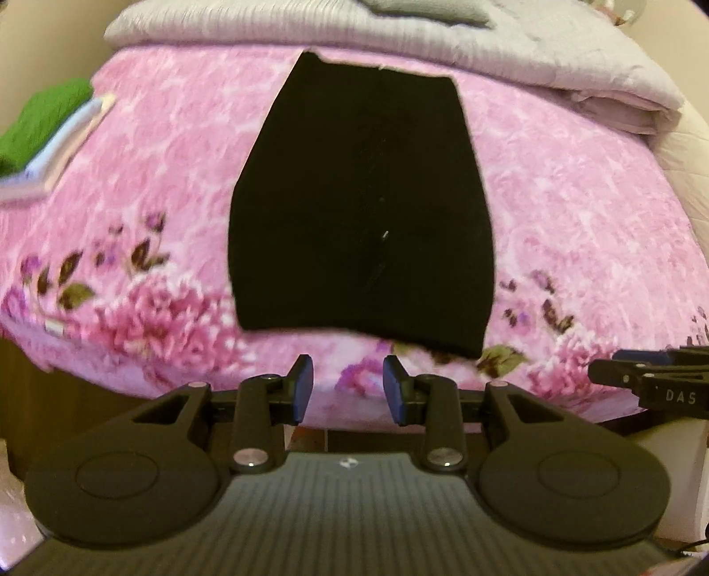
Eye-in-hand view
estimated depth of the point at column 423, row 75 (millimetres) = 705
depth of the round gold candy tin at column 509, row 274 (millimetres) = Not in the image
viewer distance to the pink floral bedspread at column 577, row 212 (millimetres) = 567
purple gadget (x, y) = Not in this picture
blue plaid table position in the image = Not in the image
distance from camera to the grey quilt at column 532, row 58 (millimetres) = 675
